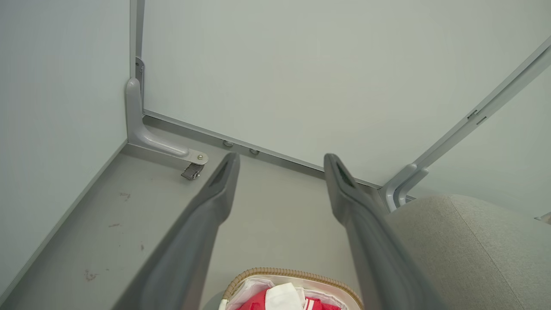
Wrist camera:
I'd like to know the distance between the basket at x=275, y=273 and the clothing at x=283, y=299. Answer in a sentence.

A string stretched from the basket at x=275, y=273 to the clothing at x=283, y=299 would measure 0.047 meters.

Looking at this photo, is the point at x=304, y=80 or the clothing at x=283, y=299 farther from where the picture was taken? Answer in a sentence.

In terms of distance to the camera, between the point at x=304, y=80 and the clothing at x=283, y=299 the larger belongs to the point at x=304, y=80.

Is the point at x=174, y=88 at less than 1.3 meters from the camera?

Yep.

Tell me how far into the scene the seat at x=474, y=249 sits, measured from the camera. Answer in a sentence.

The seat at x=474, y=249 is at a depth of 0.409 meters.

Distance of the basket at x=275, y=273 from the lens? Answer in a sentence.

The camera's distance to the basket at x=275, y=273 comes out to 0.385 meters.

